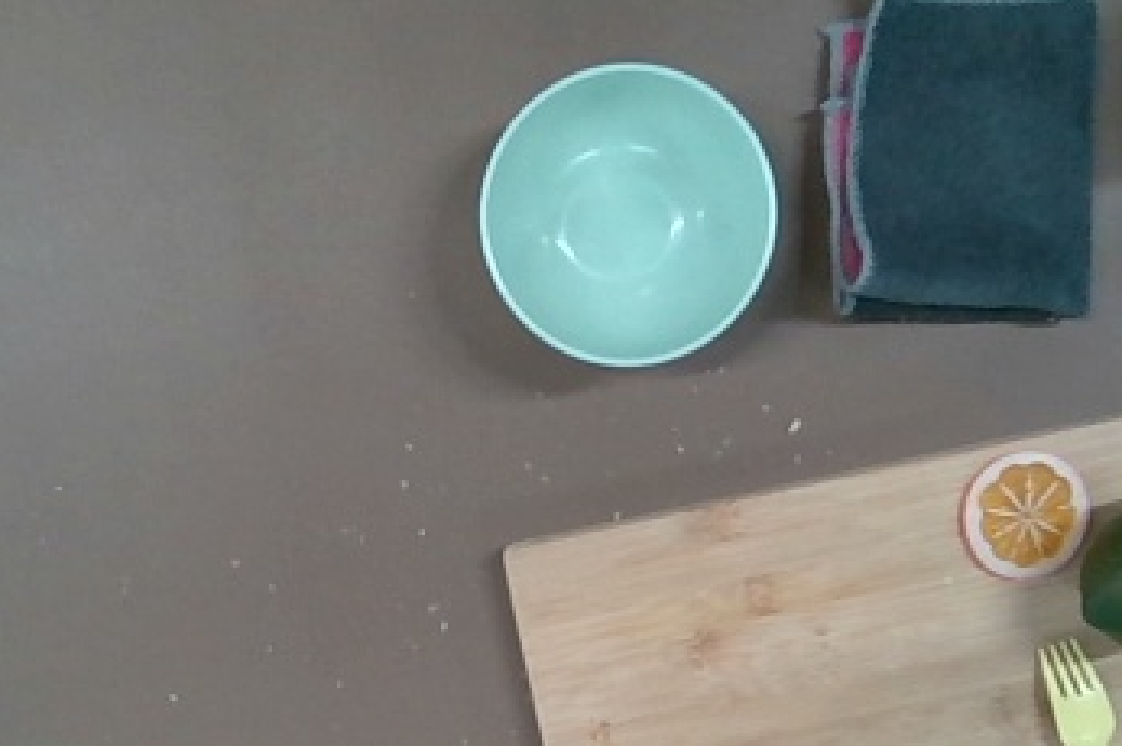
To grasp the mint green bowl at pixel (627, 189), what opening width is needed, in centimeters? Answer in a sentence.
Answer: The real width of the mint green bowl at pixel (627, 189) is roughly 12.0 centimeters.
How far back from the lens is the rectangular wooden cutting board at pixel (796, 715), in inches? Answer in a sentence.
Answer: The estimated depth of the rectangular wooden cutting board at pixel (796, 715) from the camera is 22.7 inches.
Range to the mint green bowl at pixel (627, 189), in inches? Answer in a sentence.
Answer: The mint green bowl at pixel (627, 189) lies at roughly 21.3 inches from the camera.
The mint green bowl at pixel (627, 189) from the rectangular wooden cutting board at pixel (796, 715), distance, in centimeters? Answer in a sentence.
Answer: The distance separating the mint green bowl at pixel (627, 189) and the rectangular wooden cutting board at pixel (796, 715) is roughly 24.8 centimeters.
